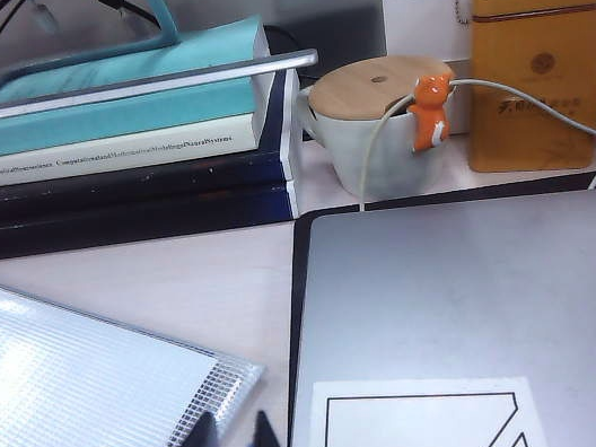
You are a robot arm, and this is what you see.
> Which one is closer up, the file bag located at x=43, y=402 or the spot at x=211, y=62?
That would be the file bag located at x=43, y=402.
